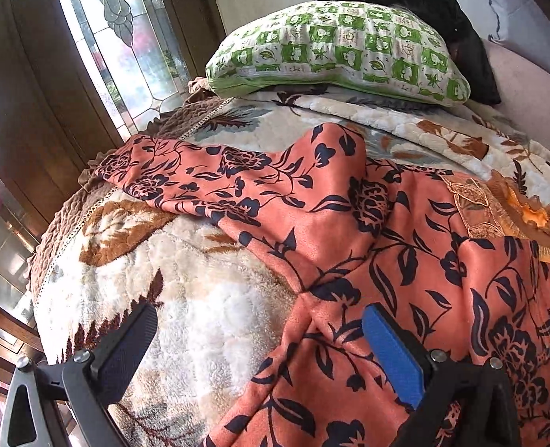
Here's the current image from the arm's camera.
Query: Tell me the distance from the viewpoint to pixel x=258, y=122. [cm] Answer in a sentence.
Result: Pixel x=258, y=122 lies at roughly 38.4 centimetres from the camera.
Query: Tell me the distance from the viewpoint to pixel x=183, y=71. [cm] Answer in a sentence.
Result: Pixel x=183, y=71 lies at roughly 77.0 centimetres from the camera.
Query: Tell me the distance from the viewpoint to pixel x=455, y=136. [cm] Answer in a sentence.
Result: Pixel x=455, y=136 lies at roughly 27.4 centimetres from the camera.
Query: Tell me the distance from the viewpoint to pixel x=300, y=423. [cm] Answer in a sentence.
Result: Pixel x=300, y=423 lies at roughly 10.0 centimetres from the camera.
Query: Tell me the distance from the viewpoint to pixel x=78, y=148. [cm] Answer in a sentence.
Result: Pixel x=78, y=148 lies at roughly 55.8 centimetres from the camera.
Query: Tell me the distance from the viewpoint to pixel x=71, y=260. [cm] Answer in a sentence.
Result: Pixel x=71, y=260 lies at roughly 23.0 centimetres from the camera.
